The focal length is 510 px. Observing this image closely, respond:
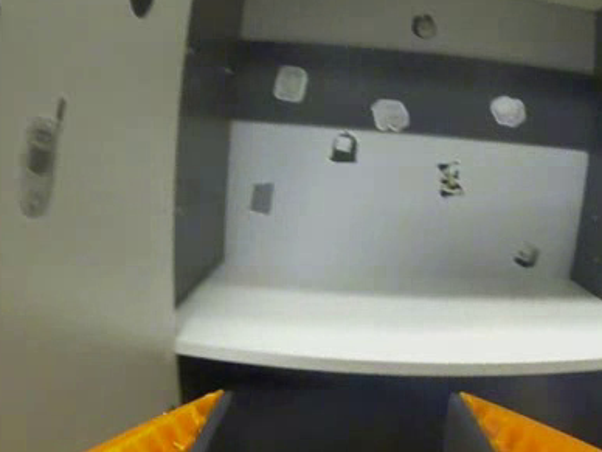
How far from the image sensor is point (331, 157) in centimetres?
64.1

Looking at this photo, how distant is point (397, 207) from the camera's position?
64.7cm

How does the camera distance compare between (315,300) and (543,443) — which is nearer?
(543,443)

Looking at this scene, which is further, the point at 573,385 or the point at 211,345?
the point at 573,385

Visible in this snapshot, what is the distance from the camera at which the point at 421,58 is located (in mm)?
599

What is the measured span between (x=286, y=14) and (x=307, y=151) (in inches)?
8.35

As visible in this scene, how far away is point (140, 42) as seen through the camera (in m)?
0.279

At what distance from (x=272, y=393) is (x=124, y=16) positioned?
1.698 feet

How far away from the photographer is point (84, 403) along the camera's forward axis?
24.3 cm

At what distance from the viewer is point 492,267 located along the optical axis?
652 mm

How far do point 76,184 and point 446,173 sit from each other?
1.651ft

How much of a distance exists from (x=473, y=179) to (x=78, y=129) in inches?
20.74

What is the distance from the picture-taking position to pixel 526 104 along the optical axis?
0.597 metres

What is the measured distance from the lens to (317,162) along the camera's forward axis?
64.4 cm

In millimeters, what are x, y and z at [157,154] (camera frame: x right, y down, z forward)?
(-103, -56, 339)

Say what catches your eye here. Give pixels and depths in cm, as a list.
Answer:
- back panel (411,202): 64.3 cm

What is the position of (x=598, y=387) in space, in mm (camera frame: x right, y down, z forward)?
(328, 217, 463)

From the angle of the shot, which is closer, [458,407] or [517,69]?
[458,407]
